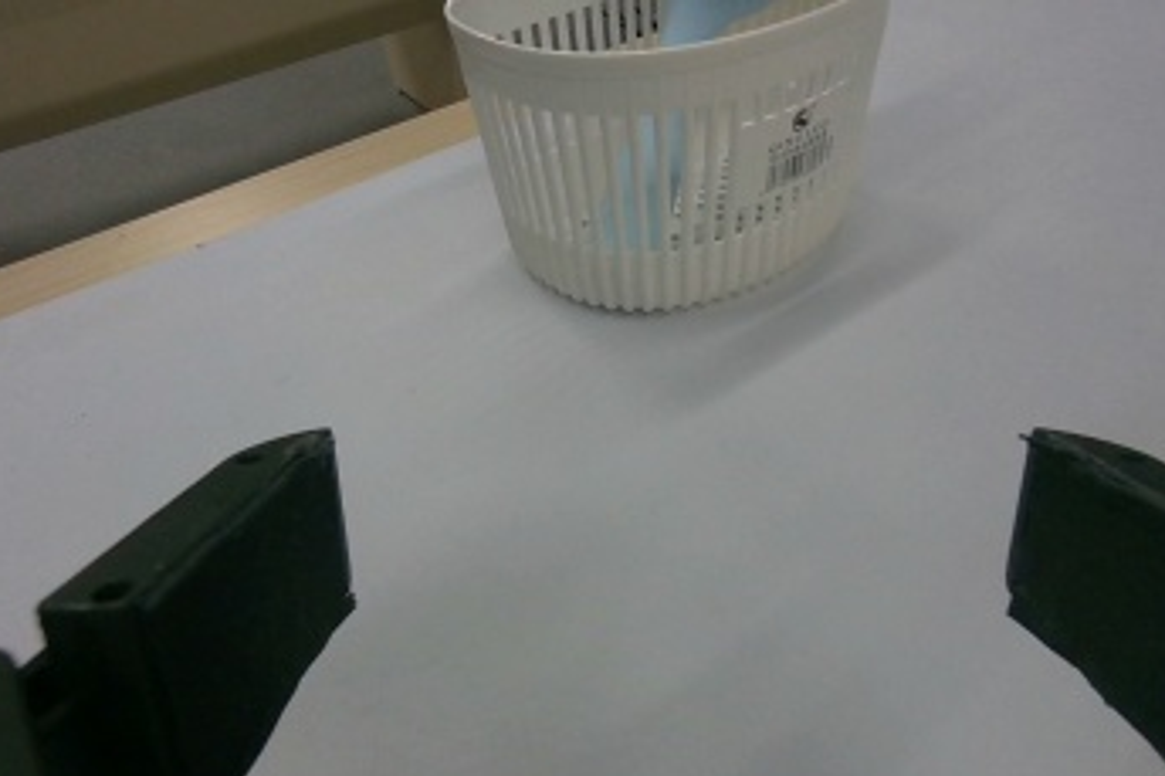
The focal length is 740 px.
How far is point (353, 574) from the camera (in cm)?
21.6
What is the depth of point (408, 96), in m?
2.127
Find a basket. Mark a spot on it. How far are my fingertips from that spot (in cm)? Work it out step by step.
Where the fingertips would meet: pixel (682, 456), depth ≈ 11.4 cm
Basket: pixel (672, 188), depth ≈ 23.7 cm
Ahead = object depth - fingertip depth = 23.7 - 11.4 = 12.3 cm
Right of the fingertips ≈ 0.7 cm
Down from the fingertips ≈ -7.8 cm
Straight-line distance = √(ahead² + right² + down²) = √(12.3² + 0.7² + (-7.8)²) = 14.6 cm
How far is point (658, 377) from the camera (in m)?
0.265
